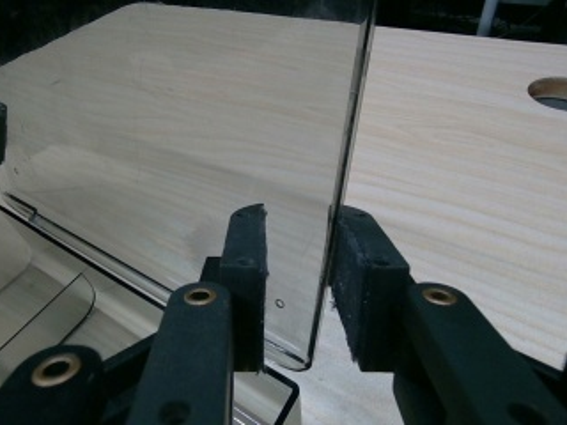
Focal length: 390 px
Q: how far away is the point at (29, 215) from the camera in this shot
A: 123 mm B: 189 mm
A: B
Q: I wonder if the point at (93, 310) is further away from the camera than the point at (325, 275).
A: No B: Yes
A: B
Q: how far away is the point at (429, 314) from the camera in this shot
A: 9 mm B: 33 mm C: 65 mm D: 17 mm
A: C
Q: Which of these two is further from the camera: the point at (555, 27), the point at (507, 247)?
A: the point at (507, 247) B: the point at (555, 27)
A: B
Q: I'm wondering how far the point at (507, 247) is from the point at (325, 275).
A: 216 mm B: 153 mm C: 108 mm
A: B
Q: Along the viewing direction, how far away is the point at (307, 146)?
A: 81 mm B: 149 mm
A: A
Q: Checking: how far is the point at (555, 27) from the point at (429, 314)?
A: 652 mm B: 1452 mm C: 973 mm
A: C
